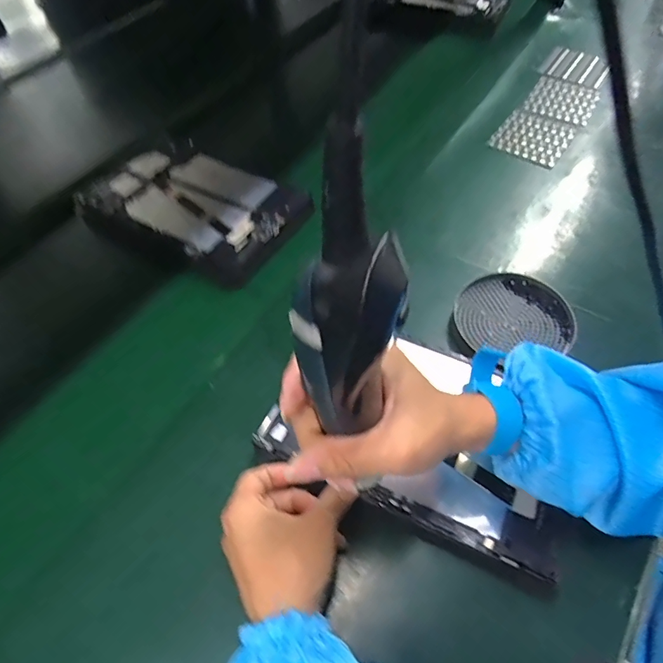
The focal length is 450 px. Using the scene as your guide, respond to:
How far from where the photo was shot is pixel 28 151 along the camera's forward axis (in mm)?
1174

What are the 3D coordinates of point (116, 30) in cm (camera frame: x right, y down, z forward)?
(-48.2, -67.8, 111.6)

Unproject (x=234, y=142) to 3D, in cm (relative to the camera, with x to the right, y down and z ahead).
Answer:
(-25.8, -51.1, 129.6)

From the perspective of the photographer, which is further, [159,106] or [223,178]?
[159,106]

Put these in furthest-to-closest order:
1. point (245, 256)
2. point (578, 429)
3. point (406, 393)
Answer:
point (245, 256), point (578, 429), point (406, 393)

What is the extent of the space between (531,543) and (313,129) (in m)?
1.132

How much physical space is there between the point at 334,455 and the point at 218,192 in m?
0.427

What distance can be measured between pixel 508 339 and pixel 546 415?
0.582ft

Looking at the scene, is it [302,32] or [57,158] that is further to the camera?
[57,158]

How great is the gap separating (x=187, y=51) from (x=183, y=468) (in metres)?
1.083

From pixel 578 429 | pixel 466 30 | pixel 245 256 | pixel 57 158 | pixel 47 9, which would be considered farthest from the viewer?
pixel 57 158

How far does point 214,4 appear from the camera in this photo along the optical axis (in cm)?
108.9

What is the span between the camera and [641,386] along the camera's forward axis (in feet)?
0.997

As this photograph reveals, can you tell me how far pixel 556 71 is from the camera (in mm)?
687

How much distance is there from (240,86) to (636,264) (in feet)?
3.536

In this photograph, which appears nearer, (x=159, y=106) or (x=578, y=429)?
(x=578, y=429)

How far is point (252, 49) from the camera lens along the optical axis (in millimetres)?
1142

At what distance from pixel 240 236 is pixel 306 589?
365 mm

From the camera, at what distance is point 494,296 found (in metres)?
0.448

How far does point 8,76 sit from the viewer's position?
1.074 m

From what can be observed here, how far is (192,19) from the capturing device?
1.112 m

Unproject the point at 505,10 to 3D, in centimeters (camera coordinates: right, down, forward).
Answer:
(28.9, -52.4, 76.1)

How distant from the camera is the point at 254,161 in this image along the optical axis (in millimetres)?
1323
